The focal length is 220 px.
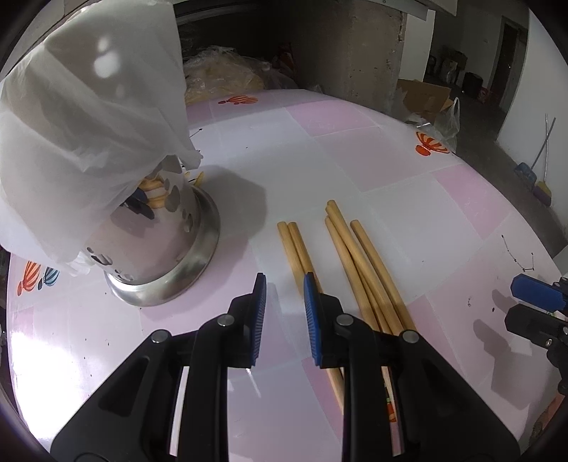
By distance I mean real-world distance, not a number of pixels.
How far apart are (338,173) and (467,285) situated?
6.09 inches

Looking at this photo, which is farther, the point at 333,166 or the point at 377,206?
the point at 333,166

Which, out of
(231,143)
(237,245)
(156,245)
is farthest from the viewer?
(231,143)

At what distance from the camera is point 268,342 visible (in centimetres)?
11.7

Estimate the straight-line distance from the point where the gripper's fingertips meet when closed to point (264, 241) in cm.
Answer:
3.9

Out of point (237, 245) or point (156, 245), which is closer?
point (156, 245)

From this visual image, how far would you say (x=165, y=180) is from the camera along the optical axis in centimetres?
10.2

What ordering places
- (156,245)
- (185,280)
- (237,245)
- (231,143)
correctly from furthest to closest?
(231,143)
(237,245)
(185,280)
(156,245)

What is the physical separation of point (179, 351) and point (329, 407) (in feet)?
0.30

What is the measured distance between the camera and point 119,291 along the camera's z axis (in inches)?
5.01

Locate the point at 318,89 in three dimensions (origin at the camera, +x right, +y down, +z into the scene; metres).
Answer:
(0.068, -0.286, 0.388)

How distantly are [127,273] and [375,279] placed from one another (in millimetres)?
158

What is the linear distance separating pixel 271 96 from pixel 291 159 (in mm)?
170

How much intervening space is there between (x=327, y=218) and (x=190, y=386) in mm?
142

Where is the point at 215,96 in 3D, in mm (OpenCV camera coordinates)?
(-117, -216, 303)

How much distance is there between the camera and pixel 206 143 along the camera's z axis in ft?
0.77

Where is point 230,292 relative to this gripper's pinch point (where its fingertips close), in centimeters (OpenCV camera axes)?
(-3.6, 0.9, 0.5)

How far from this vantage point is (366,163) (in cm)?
20.6

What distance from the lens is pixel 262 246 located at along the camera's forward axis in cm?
15.5

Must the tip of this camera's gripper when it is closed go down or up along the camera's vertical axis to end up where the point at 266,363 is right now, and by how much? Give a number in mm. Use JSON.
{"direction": "down", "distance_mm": 45}

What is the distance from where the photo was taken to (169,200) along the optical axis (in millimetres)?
109

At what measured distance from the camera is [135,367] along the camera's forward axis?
0.05 m

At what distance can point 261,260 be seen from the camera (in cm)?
14.8

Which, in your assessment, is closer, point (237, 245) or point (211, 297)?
point (211, 297)

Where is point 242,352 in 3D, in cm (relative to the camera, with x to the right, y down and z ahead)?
(-1.5, 4.5, 6.8)

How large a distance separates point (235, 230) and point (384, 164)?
6.38 inches

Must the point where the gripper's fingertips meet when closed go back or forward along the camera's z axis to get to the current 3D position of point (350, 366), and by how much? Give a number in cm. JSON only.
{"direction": "back", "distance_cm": 7.5}
